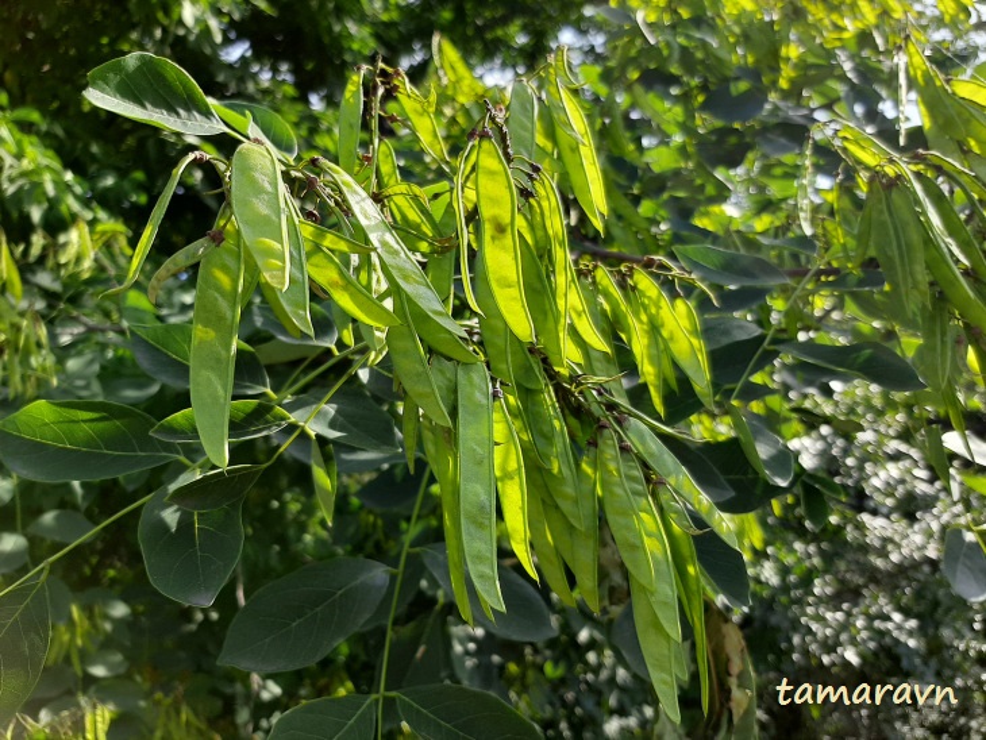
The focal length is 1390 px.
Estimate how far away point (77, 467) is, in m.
0.300
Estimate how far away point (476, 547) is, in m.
0.236
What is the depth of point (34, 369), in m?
0.444
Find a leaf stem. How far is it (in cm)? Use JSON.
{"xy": [393, 605], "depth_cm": 35.1}
